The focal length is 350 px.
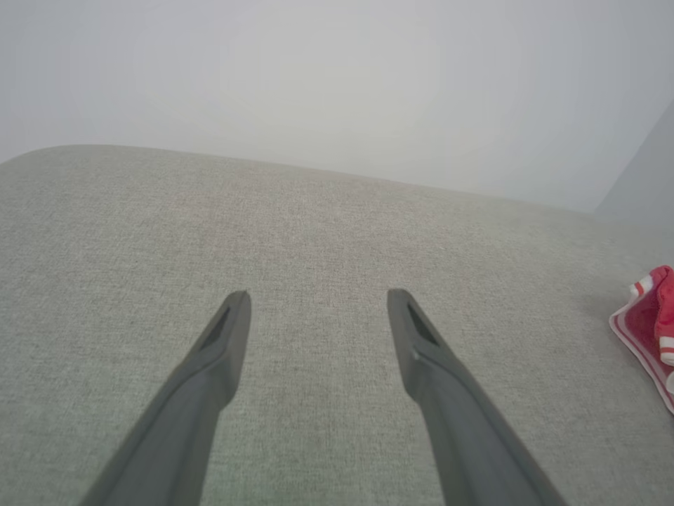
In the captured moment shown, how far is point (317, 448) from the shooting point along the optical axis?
17.0 centimetres

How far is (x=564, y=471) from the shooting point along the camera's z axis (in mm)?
185

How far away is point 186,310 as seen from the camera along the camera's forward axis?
21.4 centimetres

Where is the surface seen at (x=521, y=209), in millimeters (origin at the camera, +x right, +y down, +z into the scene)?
(228, -55, 432)

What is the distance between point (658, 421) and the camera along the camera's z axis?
0.713ft

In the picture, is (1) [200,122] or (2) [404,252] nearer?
(2) [404,252]

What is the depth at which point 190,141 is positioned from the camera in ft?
1.917

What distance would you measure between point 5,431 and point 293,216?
23.3cm

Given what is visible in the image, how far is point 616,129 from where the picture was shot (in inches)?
24.74

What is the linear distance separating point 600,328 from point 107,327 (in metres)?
0.344

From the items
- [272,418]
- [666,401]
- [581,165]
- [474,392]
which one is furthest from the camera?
[581,165]

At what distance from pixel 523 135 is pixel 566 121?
0.077m

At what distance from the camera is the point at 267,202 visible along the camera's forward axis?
331mm

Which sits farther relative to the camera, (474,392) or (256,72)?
(256,72)

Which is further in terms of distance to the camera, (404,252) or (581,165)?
(581,165)

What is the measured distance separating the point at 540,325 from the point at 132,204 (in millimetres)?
347

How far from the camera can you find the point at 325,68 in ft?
1.746

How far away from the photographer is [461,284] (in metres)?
0.276

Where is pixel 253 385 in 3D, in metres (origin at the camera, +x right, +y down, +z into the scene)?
(-0.045, 0.071, 0.186)

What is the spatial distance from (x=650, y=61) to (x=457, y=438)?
2.579ft

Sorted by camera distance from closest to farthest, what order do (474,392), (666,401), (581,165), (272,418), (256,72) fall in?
(474,392) < (272,418) < (666,401) < (256,72) < (581,165)

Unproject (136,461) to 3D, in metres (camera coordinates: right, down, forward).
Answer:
(-0.032, 0.034, 0.055)

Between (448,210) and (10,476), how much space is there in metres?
0.386
